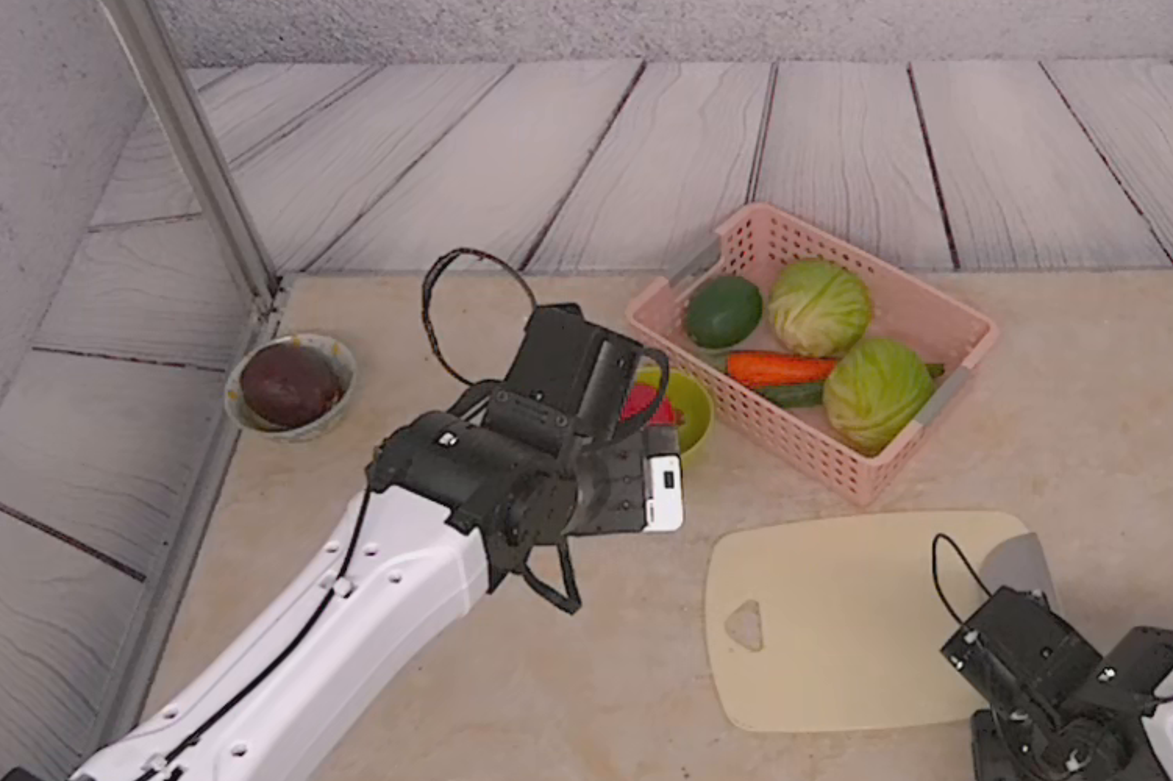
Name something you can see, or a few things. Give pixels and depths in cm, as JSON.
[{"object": "red pink fruit", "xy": [666, 414], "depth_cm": 104.2}, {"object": "pink perforated plastic basket", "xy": [795, 447], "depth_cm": 104.9}, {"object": "lime green bowl", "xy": [683, 394], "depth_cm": 108.1}, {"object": "patterned ceramic bowl", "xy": [300, 383], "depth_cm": 106.7}, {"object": "dark brown fruit", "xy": [285, 385], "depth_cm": 106.5}, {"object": "dark green avocado", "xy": [722, 313], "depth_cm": 114.5}]
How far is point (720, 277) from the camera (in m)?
1.184
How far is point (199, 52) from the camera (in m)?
1.067
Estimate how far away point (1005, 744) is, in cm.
80.0
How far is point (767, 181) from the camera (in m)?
1.181
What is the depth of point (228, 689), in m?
0.466
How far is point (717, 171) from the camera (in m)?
1.171
